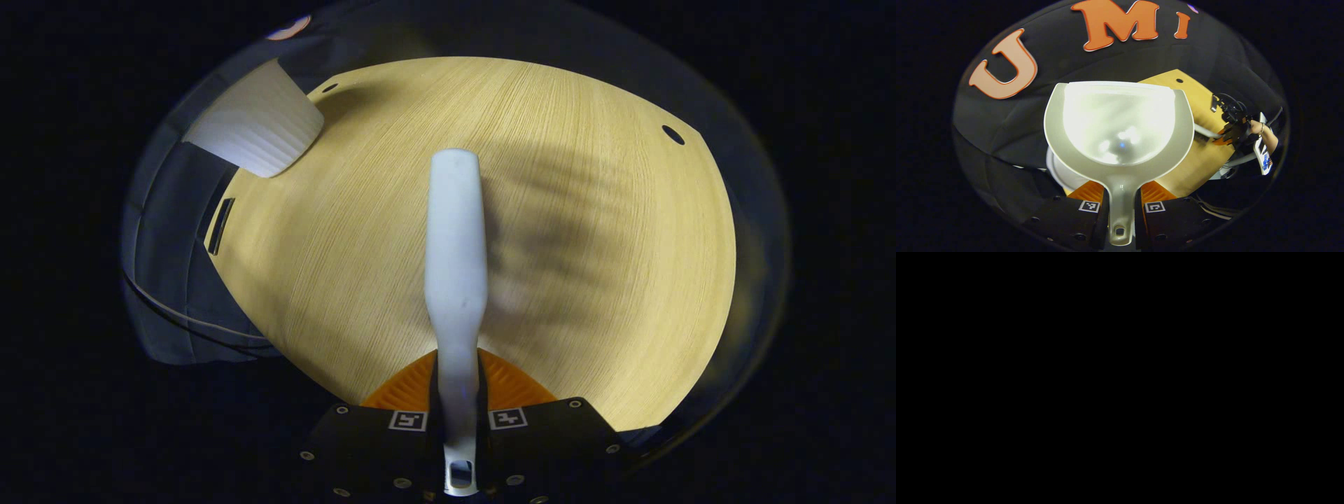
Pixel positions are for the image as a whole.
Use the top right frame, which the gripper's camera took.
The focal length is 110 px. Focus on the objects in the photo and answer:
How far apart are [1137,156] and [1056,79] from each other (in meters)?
0.371

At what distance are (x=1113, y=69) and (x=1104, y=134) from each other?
13.92 inches

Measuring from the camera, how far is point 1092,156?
0.477ft

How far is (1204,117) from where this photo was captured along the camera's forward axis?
0.390m

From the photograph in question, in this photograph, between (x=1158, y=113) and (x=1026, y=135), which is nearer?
(x=1158, y=113)

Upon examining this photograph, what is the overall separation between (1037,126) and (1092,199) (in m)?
0.490

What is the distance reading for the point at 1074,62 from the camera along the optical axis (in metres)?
0.288

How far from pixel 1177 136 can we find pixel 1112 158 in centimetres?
9.5

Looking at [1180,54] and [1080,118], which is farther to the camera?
[1180,54]

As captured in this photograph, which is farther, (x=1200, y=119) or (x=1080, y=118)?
(x=1200, y=119)

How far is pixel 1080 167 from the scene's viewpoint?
0.116 metres

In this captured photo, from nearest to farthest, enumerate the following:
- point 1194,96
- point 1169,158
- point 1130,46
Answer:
1. point 1169,158
2. point 1130,46
3. point 1194,96

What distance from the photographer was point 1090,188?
0.096 metres

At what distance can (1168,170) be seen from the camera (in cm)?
10.9

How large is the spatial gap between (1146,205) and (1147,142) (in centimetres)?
9.9

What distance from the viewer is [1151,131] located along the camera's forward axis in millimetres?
152

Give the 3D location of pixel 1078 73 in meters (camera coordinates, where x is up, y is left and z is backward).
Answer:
(0.219, 0.144, -0.330)

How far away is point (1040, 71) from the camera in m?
0.248

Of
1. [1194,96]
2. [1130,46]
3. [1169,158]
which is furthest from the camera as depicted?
[1194,96]

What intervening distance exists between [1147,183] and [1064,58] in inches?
16.05

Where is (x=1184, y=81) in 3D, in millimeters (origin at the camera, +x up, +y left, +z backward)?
(301, -364, -504)

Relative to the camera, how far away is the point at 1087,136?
0.493 feet

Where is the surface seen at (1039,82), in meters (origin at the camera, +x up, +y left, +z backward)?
(0.175, 0.270, -0.277)
